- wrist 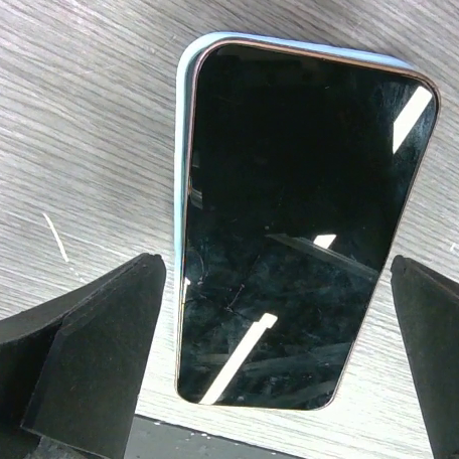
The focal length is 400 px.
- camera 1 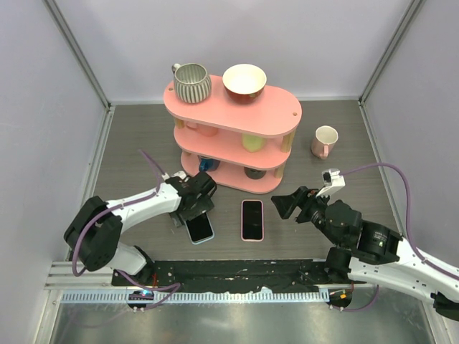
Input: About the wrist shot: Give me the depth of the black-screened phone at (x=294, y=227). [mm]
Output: 140 millimeters
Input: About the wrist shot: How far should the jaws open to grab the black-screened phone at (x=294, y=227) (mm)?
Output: 74 millimeters
